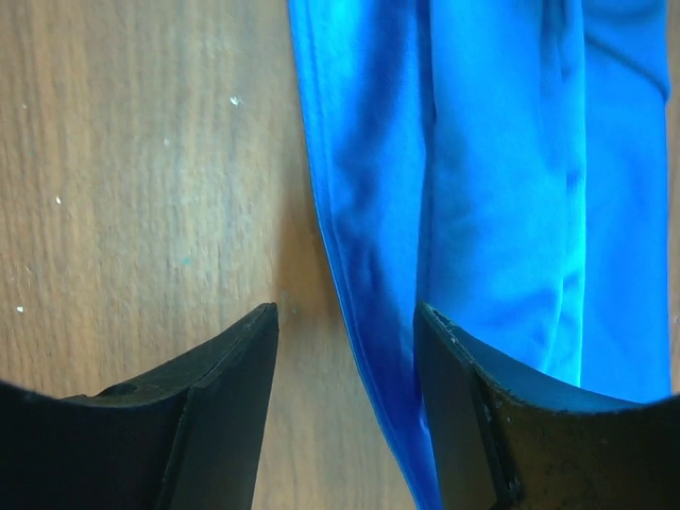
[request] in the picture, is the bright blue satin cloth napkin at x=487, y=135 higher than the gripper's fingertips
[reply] Yes.
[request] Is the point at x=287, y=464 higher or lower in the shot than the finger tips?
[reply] The point at x=287, y=464 is lower in the shot.
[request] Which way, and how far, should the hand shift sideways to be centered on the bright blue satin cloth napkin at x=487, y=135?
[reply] 4.9 centimetres right, roughly.
